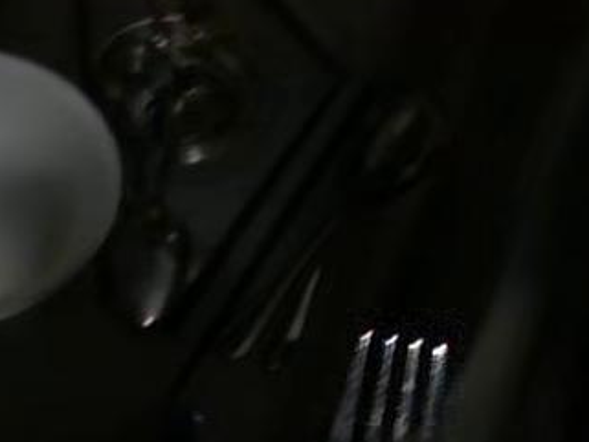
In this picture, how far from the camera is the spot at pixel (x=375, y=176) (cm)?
43.4 cm from the camera.

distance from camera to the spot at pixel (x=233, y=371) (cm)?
37.6 cm or so.

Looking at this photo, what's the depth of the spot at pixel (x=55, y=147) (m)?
The camera is 0.393 m from the spot at pixel (x=55, y=147).

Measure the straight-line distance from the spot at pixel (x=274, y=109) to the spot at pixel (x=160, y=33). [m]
It comes to 0.086 m.

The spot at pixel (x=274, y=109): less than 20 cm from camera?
no

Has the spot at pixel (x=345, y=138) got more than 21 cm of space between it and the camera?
yes

